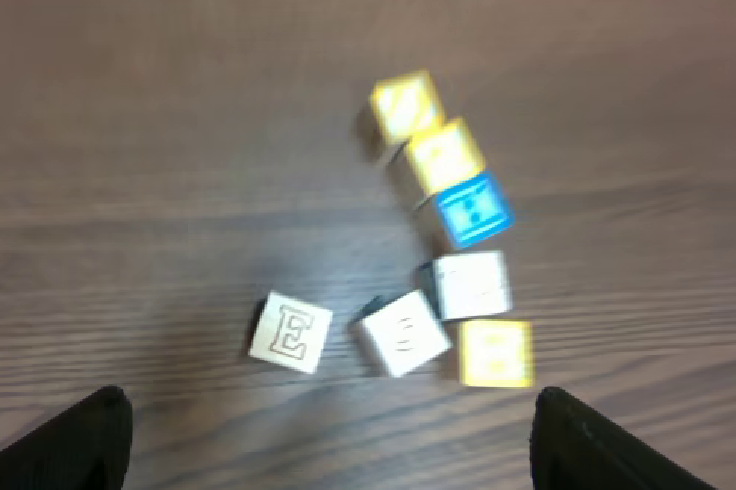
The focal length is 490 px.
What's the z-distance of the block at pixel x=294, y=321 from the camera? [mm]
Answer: The block at pixel x=294, y=321 sits 220 mm from the camera.
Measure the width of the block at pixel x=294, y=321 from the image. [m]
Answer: The block at pixel x=294, y=321 has a width of 0.030 m.
